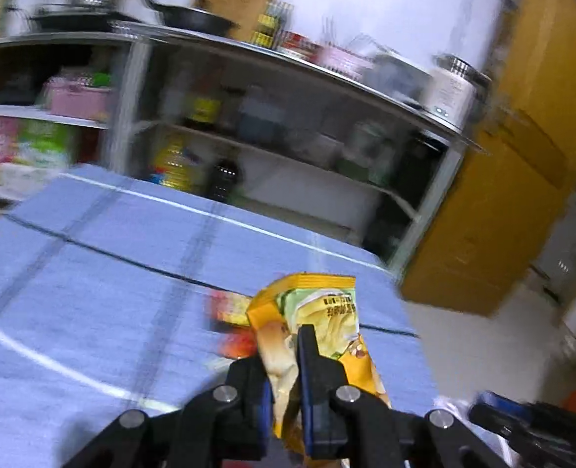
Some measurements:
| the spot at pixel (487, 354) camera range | 110.9cm. |
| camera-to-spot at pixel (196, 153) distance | 116.6cm. |
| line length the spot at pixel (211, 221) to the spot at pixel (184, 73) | 79.2cm. |
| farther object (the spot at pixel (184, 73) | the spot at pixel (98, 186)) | The spot at pixel (184, 73). |
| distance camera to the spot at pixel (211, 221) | 44.2cm. |
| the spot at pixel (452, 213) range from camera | 106.6cm. |
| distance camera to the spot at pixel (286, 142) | 112.4cm. |
